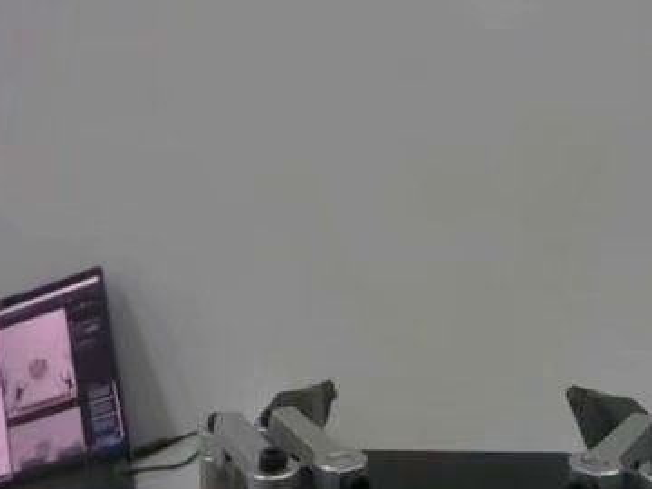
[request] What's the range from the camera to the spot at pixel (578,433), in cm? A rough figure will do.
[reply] 66cm
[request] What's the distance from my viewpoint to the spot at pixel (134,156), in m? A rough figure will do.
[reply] 0.81m
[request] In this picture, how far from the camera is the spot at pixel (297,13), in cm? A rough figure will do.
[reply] 73cm
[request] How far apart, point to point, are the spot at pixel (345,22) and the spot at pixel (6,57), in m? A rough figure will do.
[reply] 0.46m
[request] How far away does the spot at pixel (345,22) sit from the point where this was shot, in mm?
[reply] 712mm
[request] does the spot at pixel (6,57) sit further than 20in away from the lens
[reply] yes
